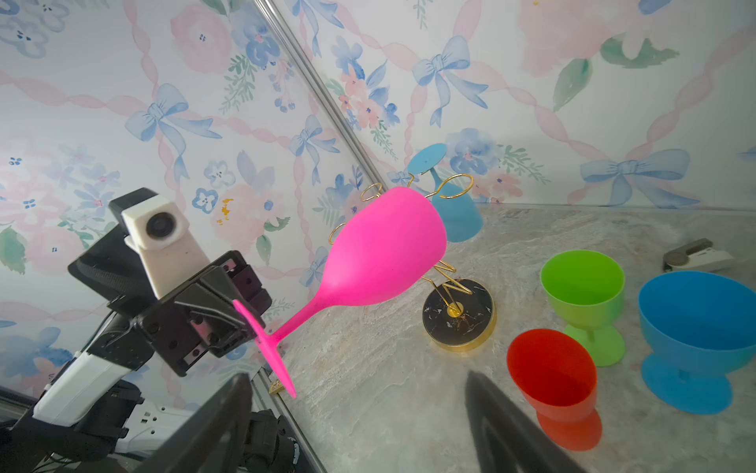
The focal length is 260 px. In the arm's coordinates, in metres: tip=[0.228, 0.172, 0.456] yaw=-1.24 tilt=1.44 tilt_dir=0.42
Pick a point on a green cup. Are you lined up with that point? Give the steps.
Green cup: pixel (581, 276)
Where the gripper would land if lowered vertically: below the picture
Error right in the picture ≈ 0.183 m
Error up in the picture ≈ 0.222 m
Picture right, in the arm's axes = (cos(yaw), sin(yaw)) = (cos(-1.24), sin(-1.24)) = (0.325, -0.946)
Picture up, in the arm's axes = (-sin(yaw), cos(yaw)) = (0.946, 0.325)
Move = error right × picture right + error up × picture up = 0.183 × (0.325, -0.946) + 0.222 × (0.946, 0.325) = (0.269, -0.101) m
Goal = tip + move = (0.228, 0.172) + (0.269, -0.101) = (0.497, 0.071) m
Length of the move = √(0.269² + (-0.101)²) = 0.287 m
Lined up (within 0.02 m)? 0.287 ≥ 0.02, so no
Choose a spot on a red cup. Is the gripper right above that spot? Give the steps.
Red cup: pixel (549, 363)
Where the gripper would land if lowered vertically: below the picture
Error right in the picture ≈ 0.091 m
Error up in the picture ≈ 0.137 m
Picture right, in the arm's axes = (cos(yaw), sin(yaw)) = (cos(-1.24), sin(-1.24)) = (0.325, -0.946)
Picture up, in the arm's axes = (-sin(yaw), cos(yaw)) = (0.946, 0.325)
Move = error right × picture right + error up × picture up = 0.091 × (0.325, -0.946) + 0.137 × (0.946, 0.325) = (0.159, -0.042) m
Goal = tip + move = (0.228, 0.172) + (0.159, -0.042) = (0.387, 0.130) m
Length of the move = √(0.159² + (-0.042)²) = 0.164 m
Lined up (within 0.02 m)? 0.164 ≥ 0.02, so no
